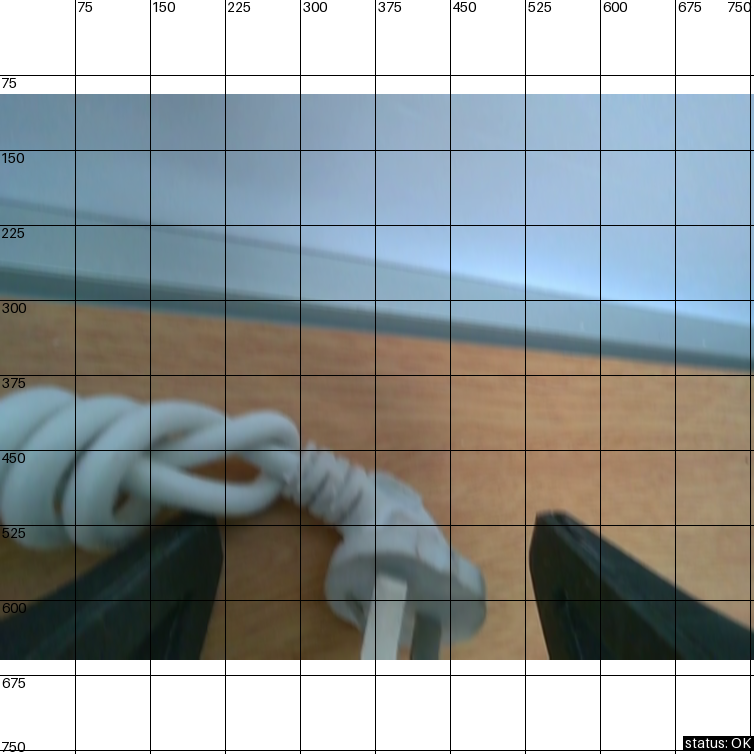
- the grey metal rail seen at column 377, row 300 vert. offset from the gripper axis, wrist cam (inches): 1 up
